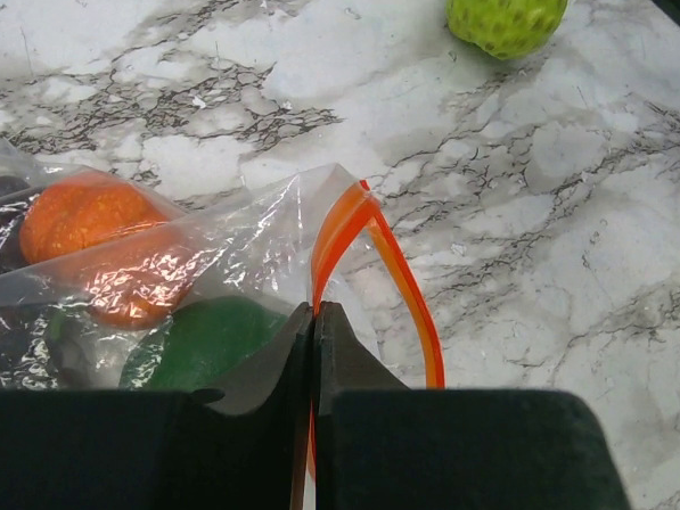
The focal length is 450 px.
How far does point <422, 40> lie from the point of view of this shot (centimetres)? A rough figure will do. 32
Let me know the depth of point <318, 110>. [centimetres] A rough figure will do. 29
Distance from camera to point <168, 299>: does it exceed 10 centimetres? yes
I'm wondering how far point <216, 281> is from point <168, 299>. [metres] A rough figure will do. 0.03
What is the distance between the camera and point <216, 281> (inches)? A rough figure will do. 10
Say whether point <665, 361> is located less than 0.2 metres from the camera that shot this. no
